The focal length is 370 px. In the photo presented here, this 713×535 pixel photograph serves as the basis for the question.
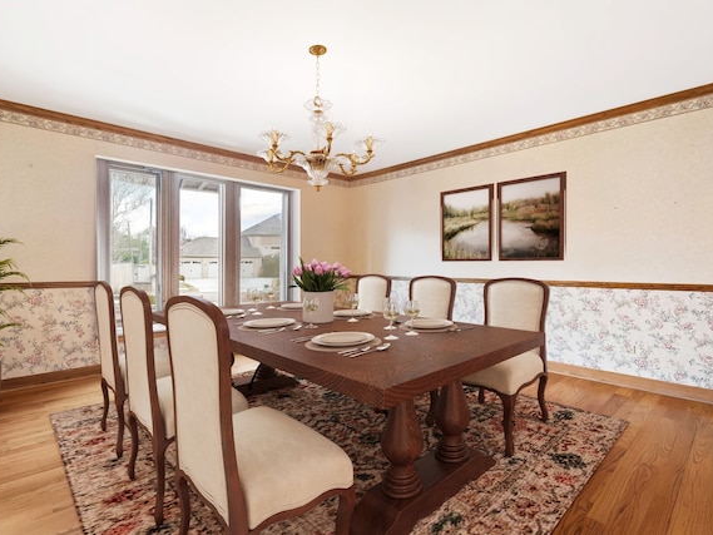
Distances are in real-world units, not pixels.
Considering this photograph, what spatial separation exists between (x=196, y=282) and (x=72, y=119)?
6.14 feet

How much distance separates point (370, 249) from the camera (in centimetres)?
524

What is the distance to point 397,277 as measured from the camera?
4.87 metres

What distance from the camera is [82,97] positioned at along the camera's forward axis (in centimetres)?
292

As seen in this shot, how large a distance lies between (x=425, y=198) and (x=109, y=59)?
3314mm

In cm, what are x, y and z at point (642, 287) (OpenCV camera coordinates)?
(235, 16, 297)

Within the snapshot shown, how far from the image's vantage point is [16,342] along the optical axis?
3.07 metres

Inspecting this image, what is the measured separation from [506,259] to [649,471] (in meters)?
2.29

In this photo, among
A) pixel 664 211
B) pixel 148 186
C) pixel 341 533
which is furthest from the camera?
pixel 148 186

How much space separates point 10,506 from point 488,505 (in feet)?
6.78

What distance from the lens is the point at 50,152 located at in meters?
3.22

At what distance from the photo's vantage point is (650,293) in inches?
116

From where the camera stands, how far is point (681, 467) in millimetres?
1827

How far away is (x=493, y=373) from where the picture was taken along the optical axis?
2.01 metres

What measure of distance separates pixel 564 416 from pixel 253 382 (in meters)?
2.34

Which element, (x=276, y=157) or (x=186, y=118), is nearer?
(x=276, y=157)

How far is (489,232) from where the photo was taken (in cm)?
393

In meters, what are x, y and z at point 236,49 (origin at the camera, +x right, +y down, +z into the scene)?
(-0.74, -1.34, 2.26)

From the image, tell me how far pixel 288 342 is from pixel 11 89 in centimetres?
306

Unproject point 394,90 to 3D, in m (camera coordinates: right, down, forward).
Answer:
(0.29, -1.35, 2.80)

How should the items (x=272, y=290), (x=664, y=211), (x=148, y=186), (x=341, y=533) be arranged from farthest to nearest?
(x=272, y=290)
(x=148, y=186)
(x=664, y=211)
(x=341, y=533)

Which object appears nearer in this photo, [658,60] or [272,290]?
[658,60]

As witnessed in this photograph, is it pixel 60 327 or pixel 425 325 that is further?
pixel 60 327
